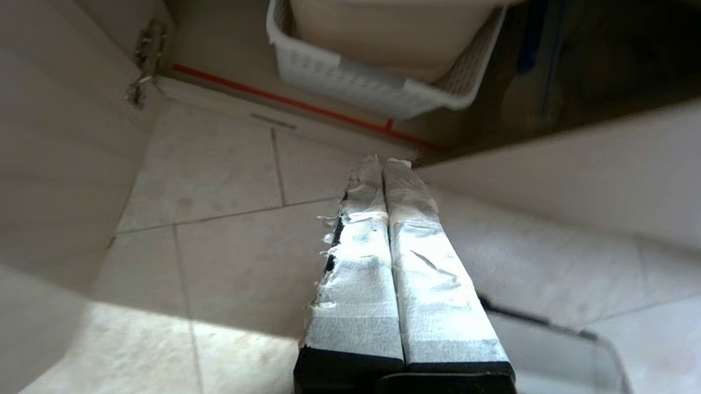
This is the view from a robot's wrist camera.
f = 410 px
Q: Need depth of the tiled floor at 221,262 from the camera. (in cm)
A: 68.5 cm.
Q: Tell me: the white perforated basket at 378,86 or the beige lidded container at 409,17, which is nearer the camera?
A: the beige lidded container
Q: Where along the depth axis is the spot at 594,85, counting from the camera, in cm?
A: The camera is 50.2 cm from the spot at 594,85.
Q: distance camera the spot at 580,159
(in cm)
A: 36.2 cm, roughly.
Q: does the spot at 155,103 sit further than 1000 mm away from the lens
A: No.
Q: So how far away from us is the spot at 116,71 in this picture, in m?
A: Looks like 0.433 m.
